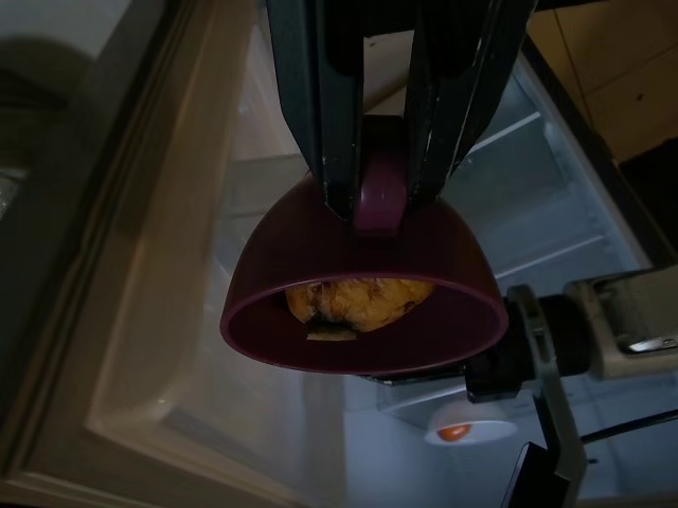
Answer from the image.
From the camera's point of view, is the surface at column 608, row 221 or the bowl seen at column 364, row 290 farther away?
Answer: surface at column 608, row 221
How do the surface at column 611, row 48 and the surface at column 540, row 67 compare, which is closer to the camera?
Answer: surface at column 540, row 67
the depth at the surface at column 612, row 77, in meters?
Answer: 0.923
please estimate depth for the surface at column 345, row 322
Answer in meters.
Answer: 0.158
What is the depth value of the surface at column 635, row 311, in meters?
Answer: 0.249
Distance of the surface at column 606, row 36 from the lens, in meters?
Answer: 0.863
